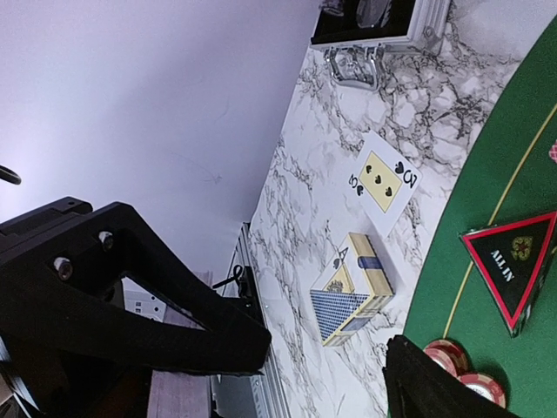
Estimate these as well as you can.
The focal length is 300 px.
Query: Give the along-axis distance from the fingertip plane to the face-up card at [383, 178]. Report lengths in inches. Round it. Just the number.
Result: 7
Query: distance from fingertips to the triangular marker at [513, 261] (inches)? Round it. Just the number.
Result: 5
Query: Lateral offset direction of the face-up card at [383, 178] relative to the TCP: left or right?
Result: right
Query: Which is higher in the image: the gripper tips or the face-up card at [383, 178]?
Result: the face-up card at [383, 178]
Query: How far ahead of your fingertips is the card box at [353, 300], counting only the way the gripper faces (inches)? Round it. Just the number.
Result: 4
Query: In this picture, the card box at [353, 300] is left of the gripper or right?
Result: right
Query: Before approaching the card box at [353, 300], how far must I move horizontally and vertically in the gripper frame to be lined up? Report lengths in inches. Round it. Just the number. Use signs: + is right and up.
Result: (3, -3)
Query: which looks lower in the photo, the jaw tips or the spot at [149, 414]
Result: the spot at [149, 414]
